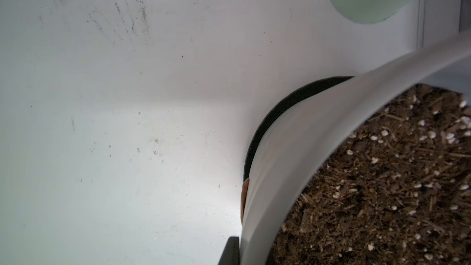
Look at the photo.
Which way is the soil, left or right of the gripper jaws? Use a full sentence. With the gripper as reference, the soil sits to the right.
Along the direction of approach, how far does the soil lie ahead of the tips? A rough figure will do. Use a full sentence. Measured along the approach axis, the fingertips are short of the soil by 39 millimetres.
